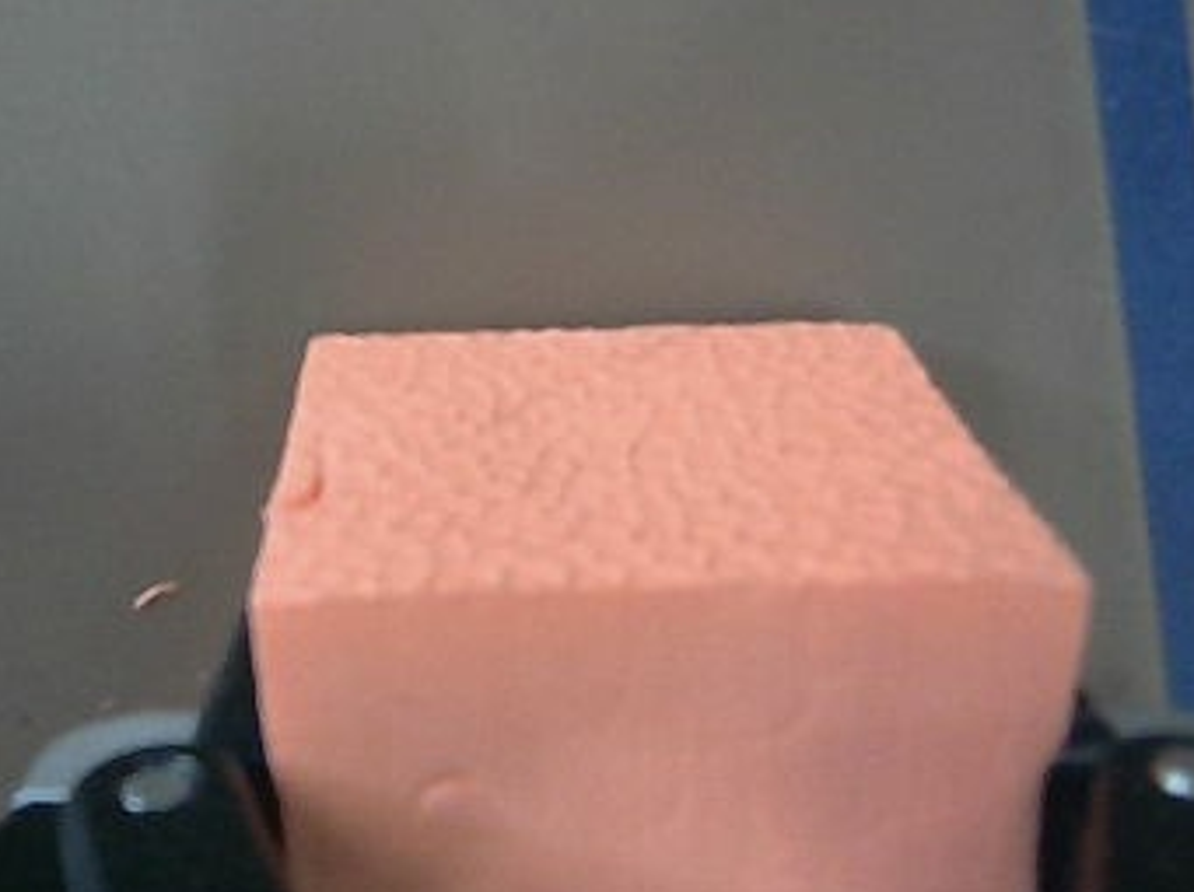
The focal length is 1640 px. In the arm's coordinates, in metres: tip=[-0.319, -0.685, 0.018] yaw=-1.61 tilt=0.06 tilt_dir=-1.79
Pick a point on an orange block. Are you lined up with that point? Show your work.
Orange block: at (667, 641)
Going straight down, the gripper lands at: (622, 632)
Gap right in the image ≈ -0.002 m
Gap up in the image ≈ 0.022 m
Image right, in the arm's axes = (cos(yaw), sin(yaw)) = (cos(-1.61), sin(-1.61)) = (-0.039, -0.999)
Image up, in the arm's axes = (-sin(yaw), cos(yaw)) = (0.999, -0.039)
Move = gap right × image right + gap up × image up = -0.002 × (-0.039, -0.999) + 0.022 × (0.999, -0.039) = (0.022, 0.001) m
New position = tip + move = (-0.319, -0.685) + (0.022, 0.001) = (-0.297, -0.684) m
Distance to move = √(0.022² + 0.001²) = 0.022 m
Lined up (within 0.02 m)? 0.022 ≥ 0.02, so no
